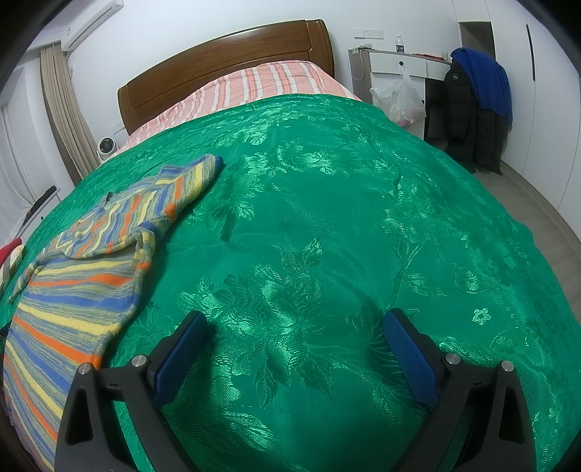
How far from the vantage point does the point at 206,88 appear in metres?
1.267

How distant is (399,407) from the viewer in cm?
8.3

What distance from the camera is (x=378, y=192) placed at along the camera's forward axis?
0.205 metres

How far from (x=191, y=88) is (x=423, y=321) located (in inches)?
82.15

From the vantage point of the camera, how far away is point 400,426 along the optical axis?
7.5cm

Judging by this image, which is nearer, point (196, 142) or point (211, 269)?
point (211, 269)

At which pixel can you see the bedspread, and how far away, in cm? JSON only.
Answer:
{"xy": [327, 225], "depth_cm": 18.2}

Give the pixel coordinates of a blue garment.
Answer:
[483,80]

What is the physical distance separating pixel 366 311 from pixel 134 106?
2458 mm

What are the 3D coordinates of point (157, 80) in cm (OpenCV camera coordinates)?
(-120.5, -148.4, 130.9)

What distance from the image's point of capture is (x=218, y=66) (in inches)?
51.52

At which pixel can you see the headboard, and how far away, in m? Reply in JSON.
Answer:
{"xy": [225, 62], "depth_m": 1.294}

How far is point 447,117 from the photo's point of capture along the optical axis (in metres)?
1.172

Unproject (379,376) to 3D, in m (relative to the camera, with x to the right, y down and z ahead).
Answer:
(0.046, 0.068, 0.099)

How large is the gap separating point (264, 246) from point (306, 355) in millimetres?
90

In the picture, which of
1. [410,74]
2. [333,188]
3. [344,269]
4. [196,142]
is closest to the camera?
[344,269]

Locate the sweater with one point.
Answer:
[84, 291]

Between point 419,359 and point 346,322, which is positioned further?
point 346,322

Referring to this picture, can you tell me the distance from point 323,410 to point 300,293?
7.5 centimetres

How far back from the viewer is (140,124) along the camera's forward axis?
1.560m

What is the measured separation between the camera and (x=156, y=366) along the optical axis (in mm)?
65
